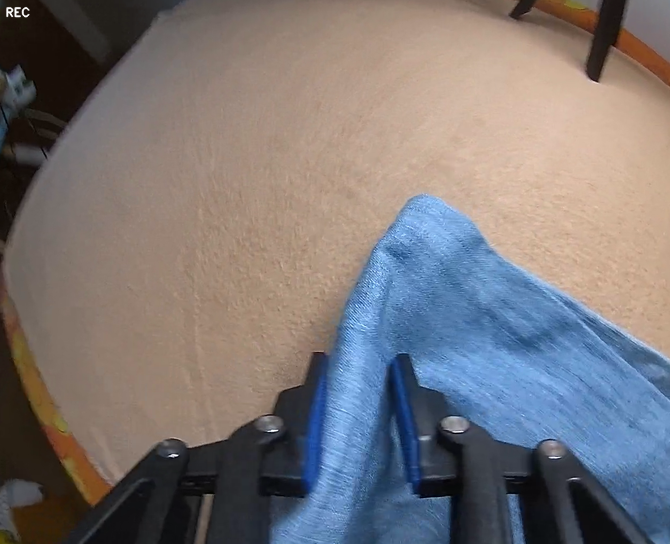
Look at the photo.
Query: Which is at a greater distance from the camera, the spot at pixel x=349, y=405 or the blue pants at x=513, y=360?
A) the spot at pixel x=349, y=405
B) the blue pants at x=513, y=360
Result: B)
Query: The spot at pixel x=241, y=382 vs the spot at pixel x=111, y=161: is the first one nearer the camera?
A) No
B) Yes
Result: B)
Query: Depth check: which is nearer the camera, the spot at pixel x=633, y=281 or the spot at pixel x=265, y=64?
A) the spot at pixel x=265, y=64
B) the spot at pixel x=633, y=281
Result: B)
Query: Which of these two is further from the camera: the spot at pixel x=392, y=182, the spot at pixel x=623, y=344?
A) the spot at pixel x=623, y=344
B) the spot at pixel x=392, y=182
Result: B)
